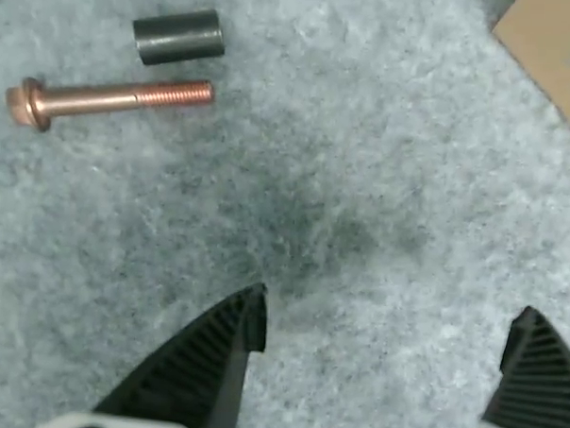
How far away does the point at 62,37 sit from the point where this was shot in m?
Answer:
It's about 0.182 meters away.
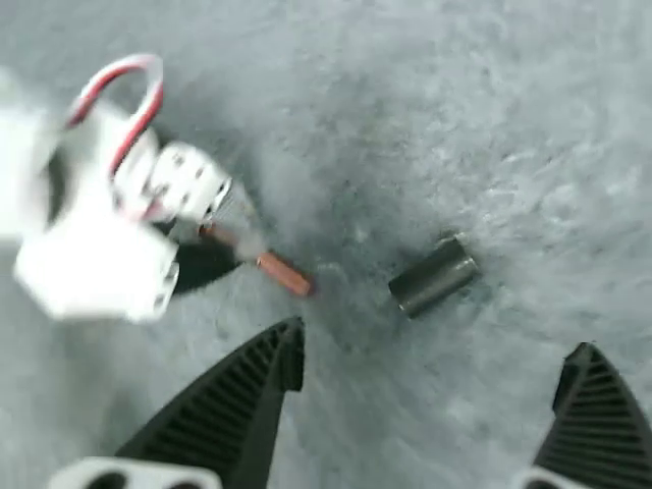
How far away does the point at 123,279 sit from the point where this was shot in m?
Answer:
It's about 0.161 meters away.
